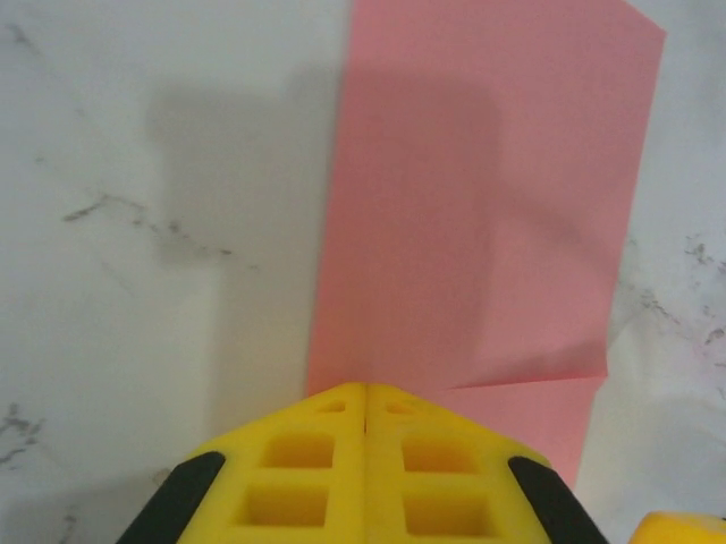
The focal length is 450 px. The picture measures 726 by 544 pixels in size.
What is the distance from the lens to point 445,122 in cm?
9.2

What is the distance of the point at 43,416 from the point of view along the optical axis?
6.6 centimetres

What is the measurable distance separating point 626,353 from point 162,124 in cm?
14.9

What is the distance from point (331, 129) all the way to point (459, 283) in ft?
0.150

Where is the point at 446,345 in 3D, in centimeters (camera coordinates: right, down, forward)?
(2.0, 1.8, 10.4)

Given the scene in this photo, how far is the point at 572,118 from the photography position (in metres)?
0.111

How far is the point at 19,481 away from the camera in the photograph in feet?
0.216

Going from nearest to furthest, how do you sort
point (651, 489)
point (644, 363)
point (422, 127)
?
point (422, 127) → point (644, 363) → point (651, 489)

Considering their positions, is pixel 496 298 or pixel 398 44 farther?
pixel 496 298

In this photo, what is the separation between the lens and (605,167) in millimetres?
121

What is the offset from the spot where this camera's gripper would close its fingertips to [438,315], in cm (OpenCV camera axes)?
(1.6, -1.9, 0.6)

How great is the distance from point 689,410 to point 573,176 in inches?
5.03

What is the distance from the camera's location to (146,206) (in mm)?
68

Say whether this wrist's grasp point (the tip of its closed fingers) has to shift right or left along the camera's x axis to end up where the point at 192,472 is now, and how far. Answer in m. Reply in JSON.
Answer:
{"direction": "left", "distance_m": 0.024}

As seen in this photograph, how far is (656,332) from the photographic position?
15.2 cm

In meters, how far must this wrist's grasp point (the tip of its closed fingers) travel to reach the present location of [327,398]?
0.016

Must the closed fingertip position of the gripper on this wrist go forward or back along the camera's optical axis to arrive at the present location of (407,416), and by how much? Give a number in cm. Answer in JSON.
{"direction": "back", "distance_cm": 1.9}

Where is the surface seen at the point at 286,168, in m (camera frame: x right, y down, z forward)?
(-0.013, -0.018, 0.077)

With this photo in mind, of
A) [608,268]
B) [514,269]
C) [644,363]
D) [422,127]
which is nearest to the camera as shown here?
[422,127]

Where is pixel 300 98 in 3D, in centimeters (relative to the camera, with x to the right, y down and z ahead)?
(-1.1, -3.0, 7.6)

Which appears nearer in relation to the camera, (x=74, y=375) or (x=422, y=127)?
(x=74, y=375)

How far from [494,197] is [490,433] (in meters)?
0.055

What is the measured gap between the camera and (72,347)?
0.066 m

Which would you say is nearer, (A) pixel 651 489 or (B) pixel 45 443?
(B) pixel 45 443

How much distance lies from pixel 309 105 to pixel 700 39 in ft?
0.430

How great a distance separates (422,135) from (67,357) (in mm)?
74

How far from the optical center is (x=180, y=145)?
68 millimetres
